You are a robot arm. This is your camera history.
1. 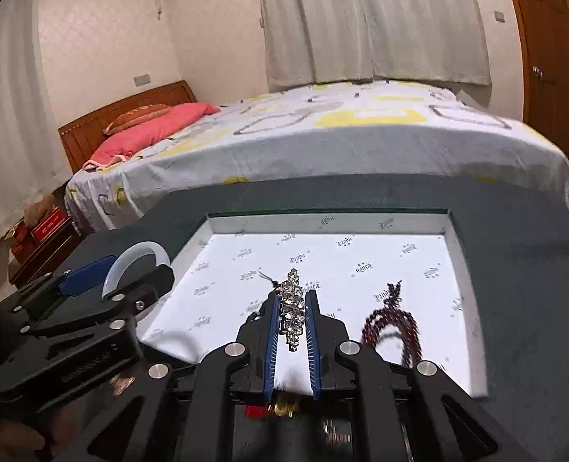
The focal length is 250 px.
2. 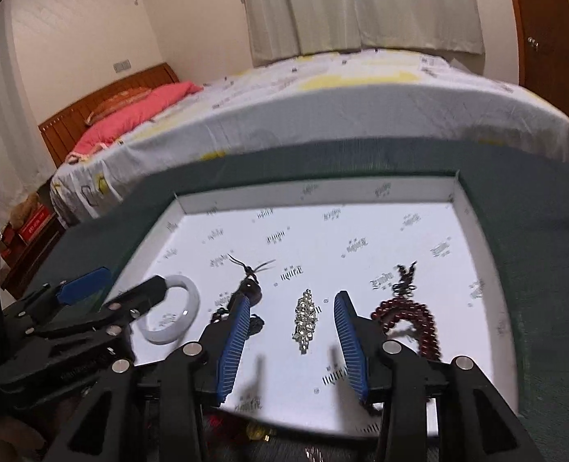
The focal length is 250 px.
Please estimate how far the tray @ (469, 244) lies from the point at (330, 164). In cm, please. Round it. 23 centimeters
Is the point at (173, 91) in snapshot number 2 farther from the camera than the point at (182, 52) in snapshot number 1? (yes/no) no
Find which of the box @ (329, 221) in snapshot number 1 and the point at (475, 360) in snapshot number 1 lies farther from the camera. the box @ (329, 221) in snapshot number 1
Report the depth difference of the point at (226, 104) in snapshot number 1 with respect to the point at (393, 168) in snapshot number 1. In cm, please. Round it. 152 centimeters
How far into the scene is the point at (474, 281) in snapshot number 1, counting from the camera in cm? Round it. 17 centimeters
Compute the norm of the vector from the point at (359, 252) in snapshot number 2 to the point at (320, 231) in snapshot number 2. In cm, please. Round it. 5 centimeters
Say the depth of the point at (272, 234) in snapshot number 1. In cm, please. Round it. 33 centimeters
